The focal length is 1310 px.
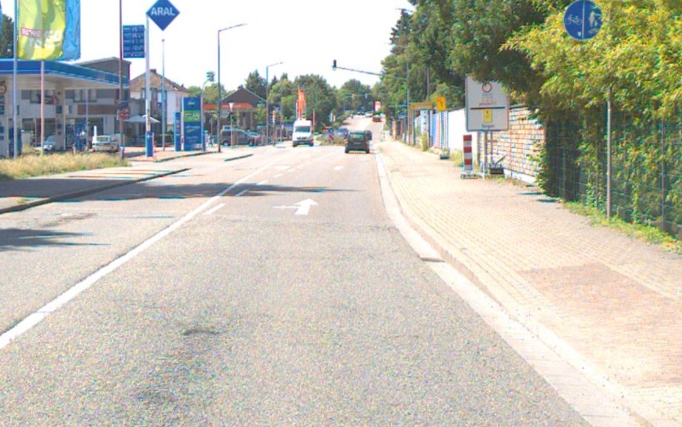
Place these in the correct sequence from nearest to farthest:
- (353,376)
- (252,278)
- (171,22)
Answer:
(353,376)
(252,278)
(171,22)

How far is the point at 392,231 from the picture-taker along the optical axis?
66.3ft

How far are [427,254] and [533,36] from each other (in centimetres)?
677

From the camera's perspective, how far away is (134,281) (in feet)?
44.9

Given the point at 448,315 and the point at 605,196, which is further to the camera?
the point at 605,196

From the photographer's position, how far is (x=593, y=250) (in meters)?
15.4

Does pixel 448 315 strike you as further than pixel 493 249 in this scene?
No

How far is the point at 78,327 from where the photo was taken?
10.5 meters

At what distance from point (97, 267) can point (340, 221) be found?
7591mm

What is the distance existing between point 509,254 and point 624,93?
4803 mm

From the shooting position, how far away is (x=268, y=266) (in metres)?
15.2

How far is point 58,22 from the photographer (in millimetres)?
47400

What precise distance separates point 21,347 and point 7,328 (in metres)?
1.03

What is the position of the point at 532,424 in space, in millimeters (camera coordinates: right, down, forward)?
(1031, 1079, 7232)

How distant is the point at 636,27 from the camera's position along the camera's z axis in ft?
60.6

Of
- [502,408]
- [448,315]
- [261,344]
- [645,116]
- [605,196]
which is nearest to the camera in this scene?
[502,408]

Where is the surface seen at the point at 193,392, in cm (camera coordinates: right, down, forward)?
(-89, 103, 796)

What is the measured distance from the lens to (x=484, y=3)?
25.6 meters

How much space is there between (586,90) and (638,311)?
11.5 m

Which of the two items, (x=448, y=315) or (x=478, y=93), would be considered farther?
(x=478, y=93)

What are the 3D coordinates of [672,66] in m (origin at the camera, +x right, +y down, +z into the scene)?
(4.13, -1.75, 16.47)

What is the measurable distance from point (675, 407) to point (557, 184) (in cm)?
2141

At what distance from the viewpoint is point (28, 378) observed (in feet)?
27.4
